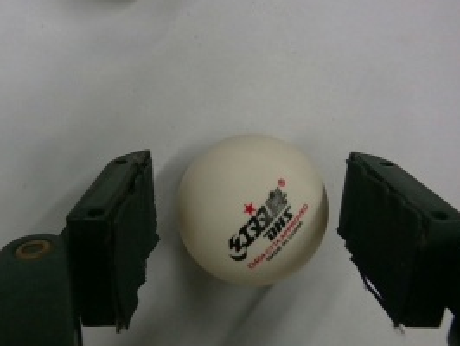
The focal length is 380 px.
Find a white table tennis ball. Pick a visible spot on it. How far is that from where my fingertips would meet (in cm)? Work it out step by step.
Where the fingertips would meet: at (246, 193), depth ≈ 11.4 cm
White table tennis ball: at (253, 206), depth ≈ 8.3 cm
Ahead = object depth - fingertip depth = 8.3 - 11.4 = -3.1 cm
Right of the fingertips ≈ -0.1 cm
Down from the fingertips ≈ 0.1 cm
Total distance = √(ahead² + right² + down²) = √((-3.1)² + (-0.1)² + 0.1²) = 3.1 cm
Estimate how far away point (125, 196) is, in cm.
7.6
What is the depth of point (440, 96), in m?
0.137
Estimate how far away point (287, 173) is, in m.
0.086
